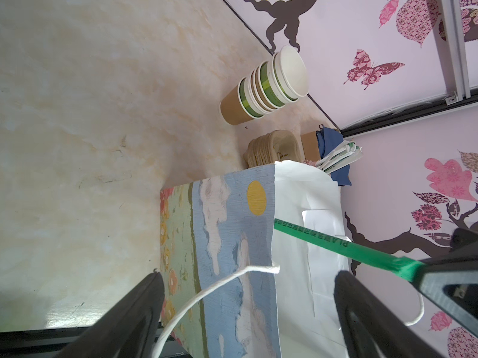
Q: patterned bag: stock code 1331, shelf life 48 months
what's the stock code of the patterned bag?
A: the patterned bag's stock code is 1331.
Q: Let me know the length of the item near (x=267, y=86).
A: 0.198 m.
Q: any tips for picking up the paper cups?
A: grip gently so they don't crush
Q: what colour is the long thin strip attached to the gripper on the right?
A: it's green.
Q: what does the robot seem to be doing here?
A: it looks like it's working with the open patterned bag, maybe to put something in it or move it.
